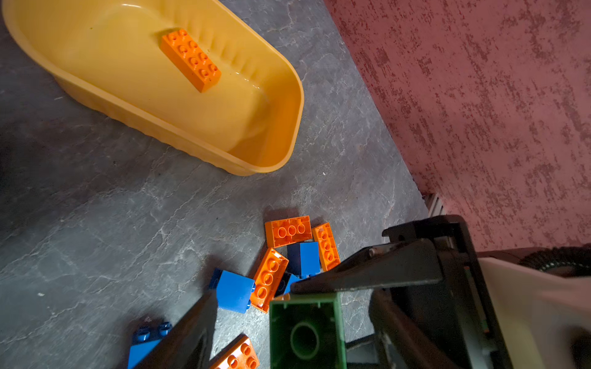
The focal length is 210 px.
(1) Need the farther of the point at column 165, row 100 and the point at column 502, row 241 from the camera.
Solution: The point at column 502, row 241
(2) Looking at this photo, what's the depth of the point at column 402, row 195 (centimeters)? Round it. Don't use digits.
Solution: Fifty-one centimetres
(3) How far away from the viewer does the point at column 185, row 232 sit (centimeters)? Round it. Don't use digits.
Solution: Twenty-three centimetres
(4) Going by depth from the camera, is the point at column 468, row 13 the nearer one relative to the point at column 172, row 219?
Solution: No
